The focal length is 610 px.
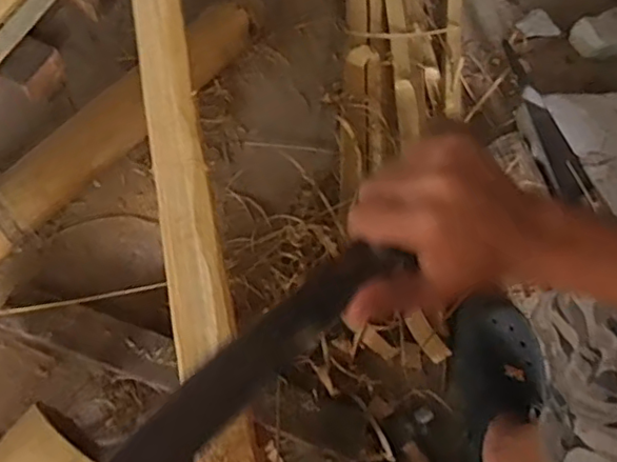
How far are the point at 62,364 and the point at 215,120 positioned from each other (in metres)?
0.420

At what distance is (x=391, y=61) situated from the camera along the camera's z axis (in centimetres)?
101.2

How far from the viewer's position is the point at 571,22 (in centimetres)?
109.0

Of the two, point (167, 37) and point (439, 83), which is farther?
point (439, 83)

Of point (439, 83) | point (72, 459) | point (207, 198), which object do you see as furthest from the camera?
point (439, 83)

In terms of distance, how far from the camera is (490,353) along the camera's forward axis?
0.846m

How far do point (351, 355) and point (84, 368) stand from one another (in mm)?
356

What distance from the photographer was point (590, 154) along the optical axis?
95.0 centimetres

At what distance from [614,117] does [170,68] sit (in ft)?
2.679

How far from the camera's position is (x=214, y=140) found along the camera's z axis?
3.206ft

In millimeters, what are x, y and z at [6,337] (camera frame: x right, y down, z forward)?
(-419, 139, 867)

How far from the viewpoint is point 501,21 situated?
3.642 feet

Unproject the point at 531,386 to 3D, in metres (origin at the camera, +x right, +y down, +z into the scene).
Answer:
(0.276, 0.185, 0.819)

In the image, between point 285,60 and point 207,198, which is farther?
point 285,60

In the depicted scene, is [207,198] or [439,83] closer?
[207,198]

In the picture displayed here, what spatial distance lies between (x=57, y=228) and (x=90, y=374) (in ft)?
0.737

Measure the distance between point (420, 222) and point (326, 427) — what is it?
526 millimetres

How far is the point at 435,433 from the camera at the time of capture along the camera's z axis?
85.7 centimetres

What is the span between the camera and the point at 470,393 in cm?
83.8

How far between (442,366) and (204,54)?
0.608 m

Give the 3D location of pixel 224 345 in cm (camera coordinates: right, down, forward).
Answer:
(-4.6, 5.9, 34.5)

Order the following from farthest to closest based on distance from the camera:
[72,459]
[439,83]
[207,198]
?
[439,83]
[72,459]
[207,198]

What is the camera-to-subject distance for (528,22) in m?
1.095
